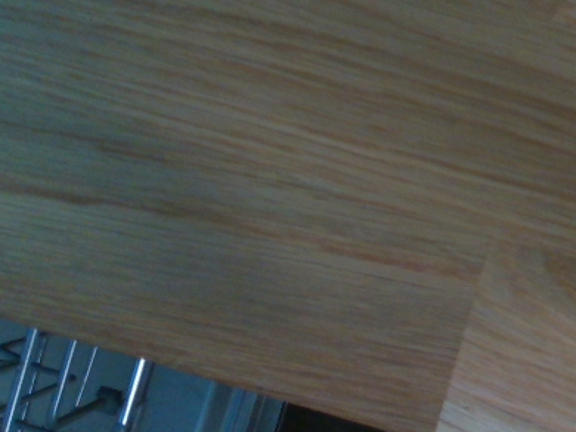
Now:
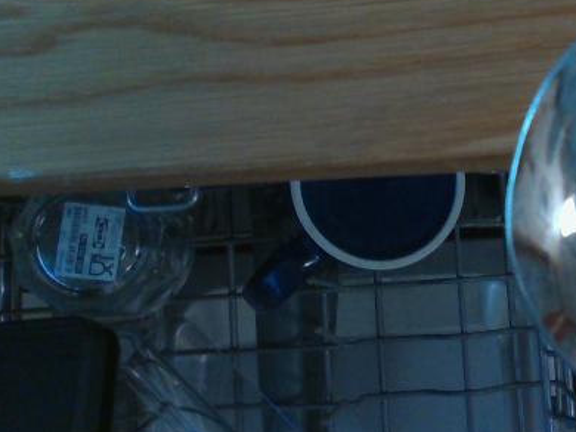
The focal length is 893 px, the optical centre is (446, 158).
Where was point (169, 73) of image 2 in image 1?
out of view
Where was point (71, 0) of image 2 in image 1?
out of view
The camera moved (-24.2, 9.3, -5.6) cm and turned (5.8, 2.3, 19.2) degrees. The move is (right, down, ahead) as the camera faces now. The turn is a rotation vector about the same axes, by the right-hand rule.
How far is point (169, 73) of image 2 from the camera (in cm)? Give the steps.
Match in image 1: out of view, so can't triangulate
Depth ≈ 25.6 cm
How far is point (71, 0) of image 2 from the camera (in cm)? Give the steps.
Match in image 1: out of view, so can't triangulate
Depth ≈ 25.9 cm
